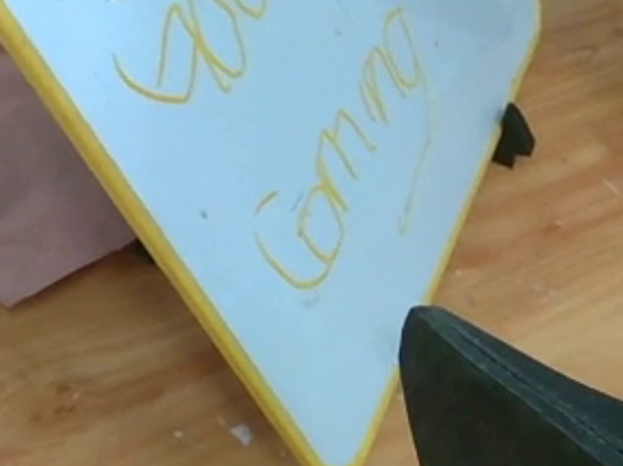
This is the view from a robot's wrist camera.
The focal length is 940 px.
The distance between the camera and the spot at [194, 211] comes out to 32 centimetres.
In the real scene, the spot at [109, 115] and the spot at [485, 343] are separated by 19 centimetres, point to point.
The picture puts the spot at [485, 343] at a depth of 13 centimetres.
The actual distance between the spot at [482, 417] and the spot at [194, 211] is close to 21 centimetres.
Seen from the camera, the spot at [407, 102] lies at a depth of 45 centimetres.
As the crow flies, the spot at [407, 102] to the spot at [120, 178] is 19 centimetres.
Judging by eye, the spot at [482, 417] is 12 centimetres from the camera.
